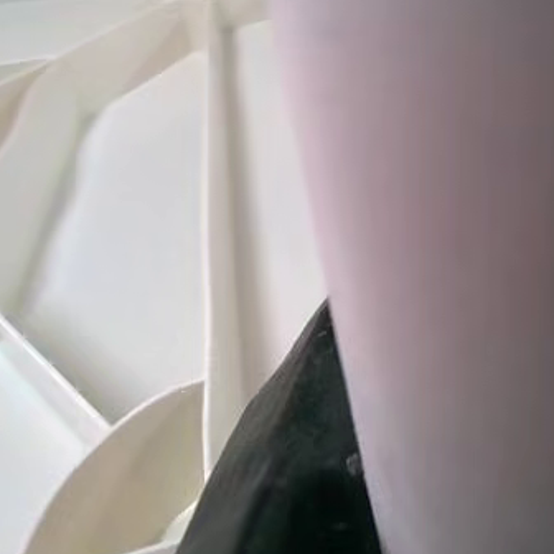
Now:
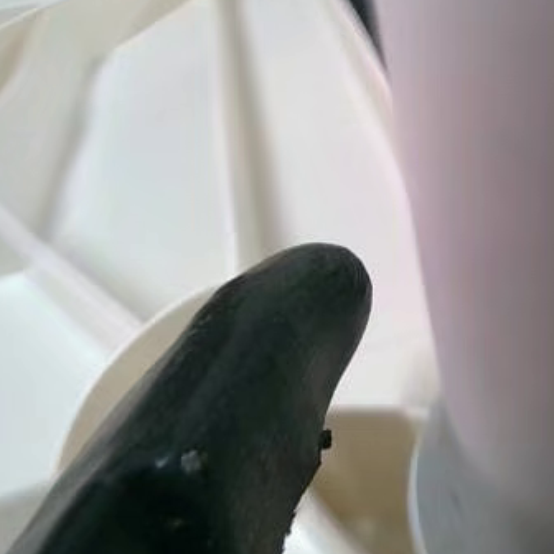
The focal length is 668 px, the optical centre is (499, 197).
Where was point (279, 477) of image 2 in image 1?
on the gripper
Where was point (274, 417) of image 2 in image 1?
on the gripper
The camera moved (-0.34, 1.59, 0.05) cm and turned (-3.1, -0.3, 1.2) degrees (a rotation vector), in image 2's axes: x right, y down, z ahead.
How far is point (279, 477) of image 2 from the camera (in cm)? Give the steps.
Same point in image 1: it moves with the camera, so can't triangulate
Depth ≈ 6.5 cm
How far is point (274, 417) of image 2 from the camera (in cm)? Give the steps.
Same point in image 1: it moves with the camera, so can't triangulate
Depth ≈ 6.5 cm
